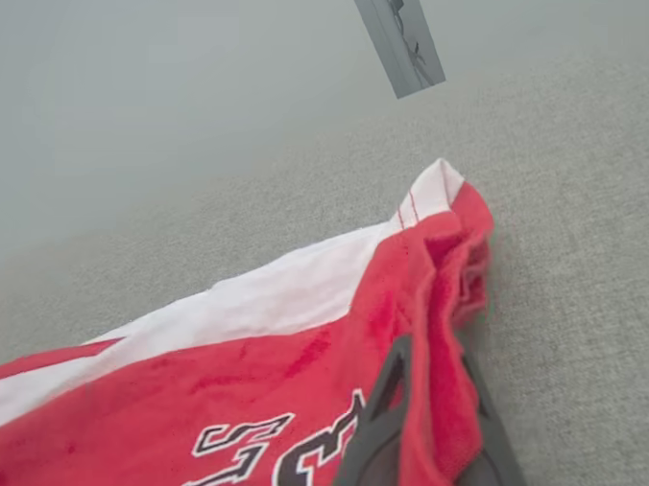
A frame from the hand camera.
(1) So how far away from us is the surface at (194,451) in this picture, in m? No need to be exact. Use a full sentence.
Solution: From where the picture was taken, the surface at (194,451) is about 0.13 m away.
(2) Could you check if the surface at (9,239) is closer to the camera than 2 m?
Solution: Yes.
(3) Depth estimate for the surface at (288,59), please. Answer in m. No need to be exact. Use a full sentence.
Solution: The distance between the lens and the surface at (288,59) is 0.64 m.
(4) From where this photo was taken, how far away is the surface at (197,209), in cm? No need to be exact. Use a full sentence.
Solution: The surface at (197,209) lies at roughly 33 cm from the camera.
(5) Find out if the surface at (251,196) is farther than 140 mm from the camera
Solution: Yes.
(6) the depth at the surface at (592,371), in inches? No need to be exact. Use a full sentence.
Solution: The surface at (592,371) sits 4 in from the camera.
